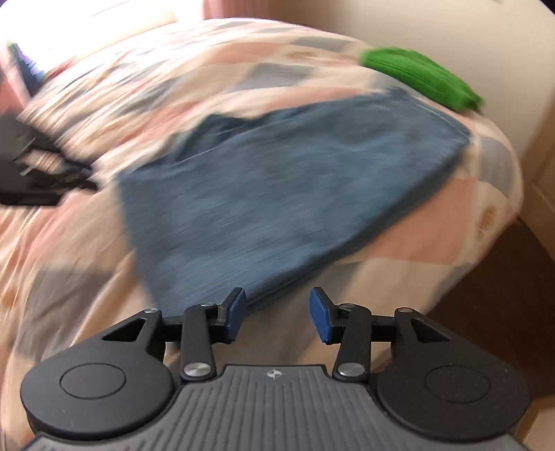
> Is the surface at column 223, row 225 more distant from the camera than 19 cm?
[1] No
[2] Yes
[2]
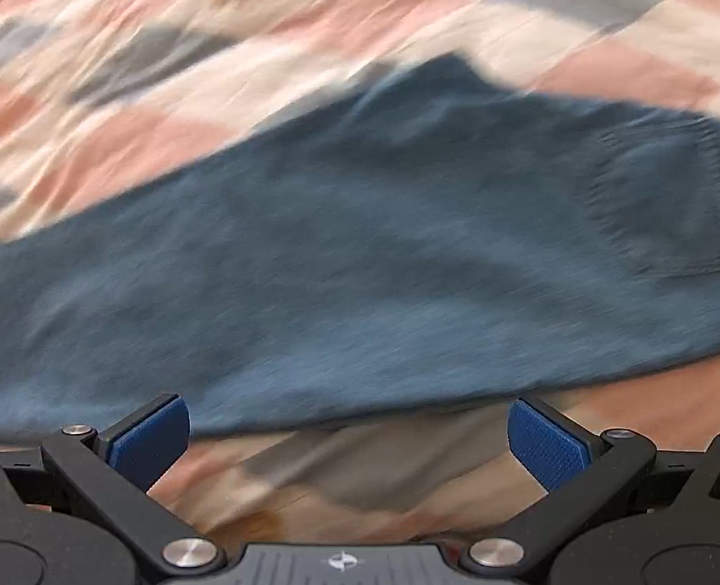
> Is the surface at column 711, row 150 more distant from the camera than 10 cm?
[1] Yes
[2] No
[1]
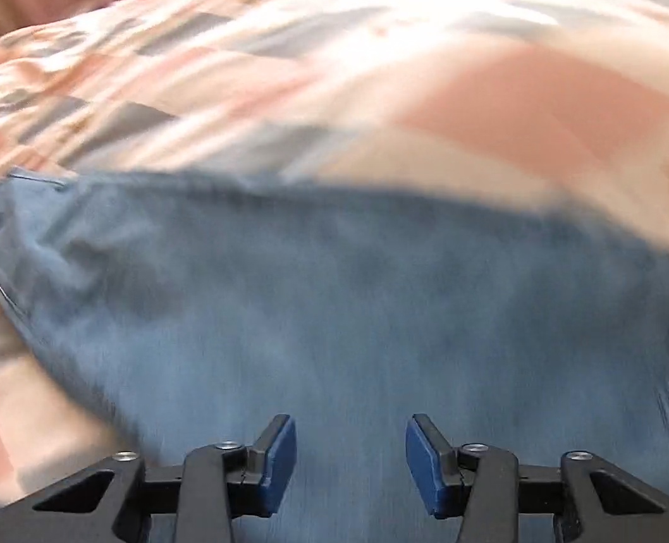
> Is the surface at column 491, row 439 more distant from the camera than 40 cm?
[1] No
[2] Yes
[1]
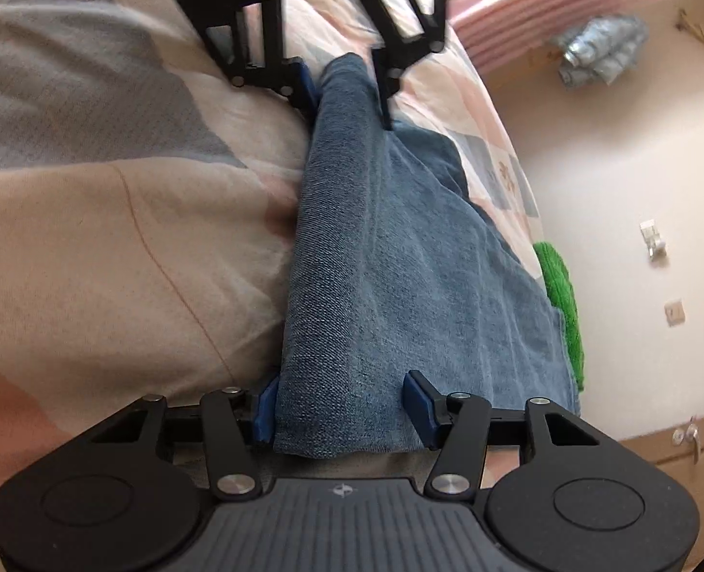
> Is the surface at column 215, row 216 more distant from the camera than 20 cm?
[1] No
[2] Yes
[1]
